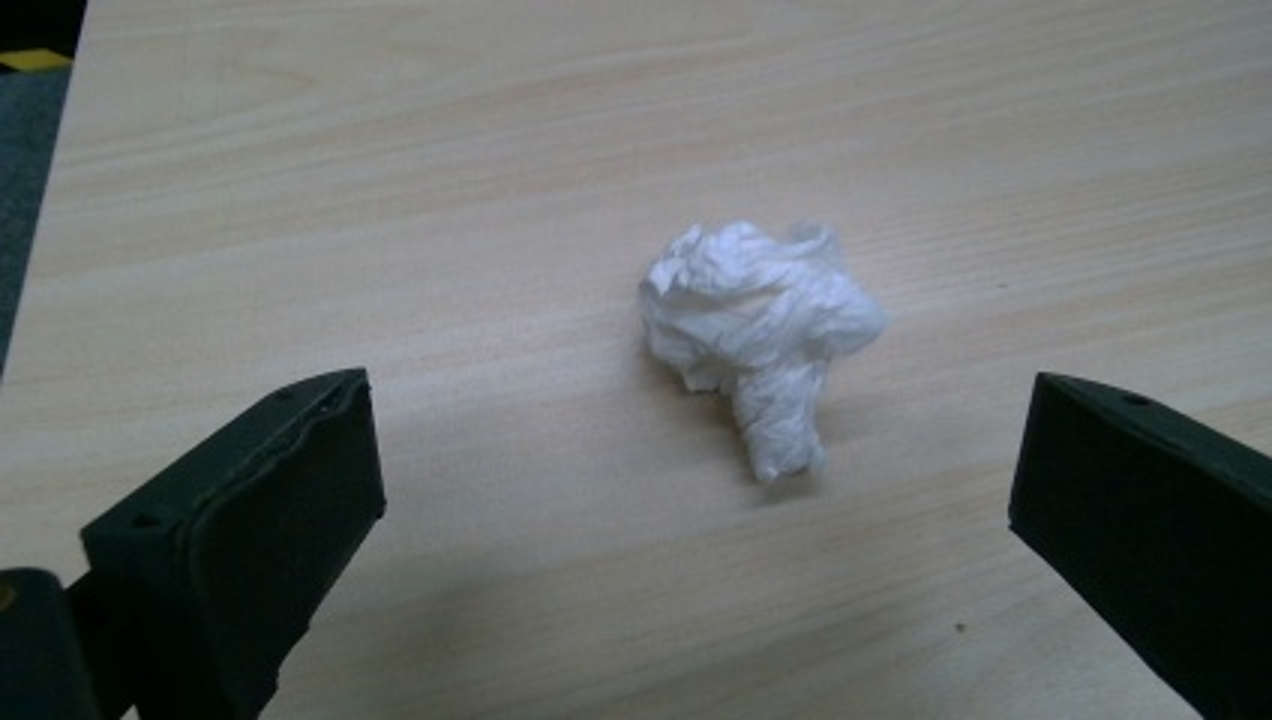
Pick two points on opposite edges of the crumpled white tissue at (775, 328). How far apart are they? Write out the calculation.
Physical size: about 3.2 cm
Edges: (703, 391), (844, 270)
Size in pixels = sqrt((844 - 703)^2 + (391 - 270)^2) = 186 px
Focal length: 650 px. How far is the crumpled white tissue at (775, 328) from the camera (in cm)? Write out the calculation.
Distance from the camera = focal length * physical size / size in pixels = 650 * 3.2 / 186 = 11.2 cm
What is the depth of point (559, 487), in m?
0.113
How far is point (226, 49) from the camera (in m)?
0.163
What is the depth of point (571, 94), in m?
0.158
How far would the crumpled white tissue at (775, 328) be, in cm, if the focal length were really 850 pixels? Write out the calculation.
Distance from the camera = focal length * physical size / size in pixels = 850 * 3.2 / 186 = 14.6 cm
